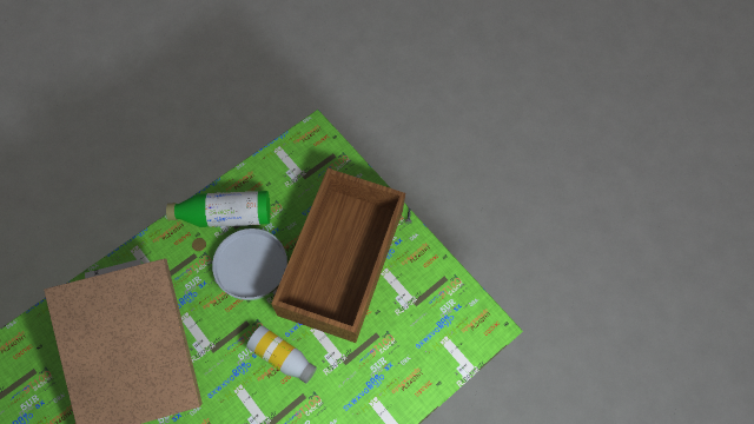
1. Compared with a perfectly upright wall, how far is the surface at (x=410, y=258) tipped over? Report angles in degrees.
90
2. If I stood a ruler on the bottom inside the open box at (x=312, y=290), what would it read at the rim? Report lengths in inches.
3
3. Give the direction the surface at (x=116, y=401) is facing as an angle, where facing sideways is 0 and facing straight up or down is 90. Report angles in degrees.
71
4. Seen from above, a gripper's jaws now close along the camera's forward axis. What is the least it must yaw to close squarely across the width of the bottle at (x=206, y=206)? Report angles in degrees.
3
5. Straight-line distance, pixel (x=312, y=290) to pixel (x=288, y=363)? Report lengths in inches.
5
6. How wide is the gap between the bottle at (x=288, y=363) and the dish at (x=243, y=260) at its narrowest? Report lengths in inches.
2
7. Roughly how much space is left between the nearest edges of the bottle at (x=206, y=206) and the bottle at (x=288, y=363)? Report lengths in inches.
7
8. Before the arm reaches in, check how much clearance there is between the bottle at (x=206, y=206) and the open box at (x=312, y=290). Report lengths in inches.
3
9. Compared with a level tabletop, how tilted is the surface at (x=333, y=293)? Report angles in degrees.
0
